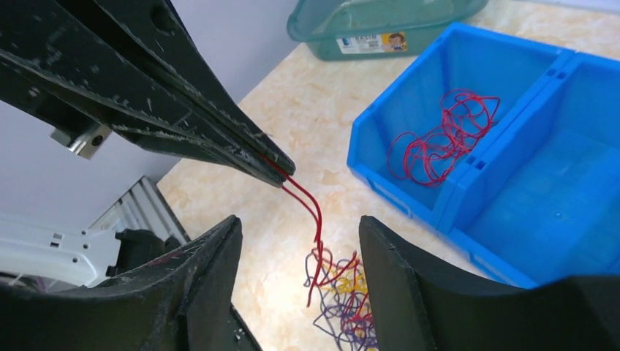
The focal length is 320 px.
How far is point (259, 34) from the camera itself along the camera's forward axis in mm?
713

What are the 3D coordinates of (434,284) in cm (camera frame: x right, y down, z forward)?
(2.7, 2.4, 6.9)

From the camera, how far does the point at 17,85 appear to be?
105mm

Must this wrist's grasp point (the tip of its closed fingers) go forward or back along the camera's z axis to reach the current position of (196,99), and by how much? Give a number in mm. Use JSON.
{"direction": "back", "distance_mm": 30}

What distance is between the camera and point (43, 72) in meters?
0.089

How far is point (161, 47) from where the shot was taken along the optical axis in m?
0.107

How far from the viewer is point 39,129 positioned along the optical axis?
0.547m

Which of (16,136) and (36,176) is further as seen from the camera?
(36,176)

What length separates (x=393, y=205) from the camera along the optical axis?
16.82 inches

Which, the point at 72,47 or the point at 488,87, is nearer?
the point at 72,47

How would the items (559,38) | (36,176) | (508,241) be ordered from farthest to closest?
(36,176) → (559,38) → (508,241)

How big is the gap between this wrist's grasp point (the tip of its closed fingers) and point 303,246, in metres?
0.334

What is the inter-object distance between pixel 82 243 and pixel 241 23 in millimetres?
527

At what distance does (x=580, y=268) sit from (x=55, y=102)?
0.461 meters

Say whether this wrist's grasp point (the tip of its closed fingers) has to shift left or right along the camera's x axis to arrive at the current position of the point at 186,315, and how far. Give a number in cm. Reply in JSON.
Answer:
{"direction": "left", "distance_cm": 2.7}

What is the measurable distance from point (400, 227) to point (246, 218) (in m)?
0.258

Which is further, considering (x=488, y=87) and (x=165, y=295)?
(x=488, y=87)

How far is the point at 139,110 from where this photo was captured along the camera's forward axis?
0.351 ft

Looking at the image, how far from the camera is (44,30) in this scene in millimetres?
86

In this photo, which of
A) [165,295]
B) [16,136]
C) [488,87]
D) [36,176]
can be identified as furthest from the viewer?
[36,176]

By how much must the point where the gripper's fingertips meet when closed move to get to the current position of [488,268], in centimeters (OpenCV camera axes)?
(19.3, 7.6, 18.3)

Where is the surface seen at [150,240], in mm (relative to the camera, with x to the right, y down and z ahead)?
(-218, 86, 431)

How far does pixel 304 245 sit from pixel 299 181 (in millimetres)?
114

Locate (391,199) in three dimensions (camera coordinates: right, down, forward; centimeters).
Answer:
(10.9, 3.0, 42.5)

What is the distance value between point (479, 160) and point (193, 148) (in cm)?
28.1

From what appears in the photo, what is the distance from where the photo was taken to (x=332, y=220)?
0.477 metres

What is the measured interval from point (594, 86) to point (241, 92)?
64.0cm
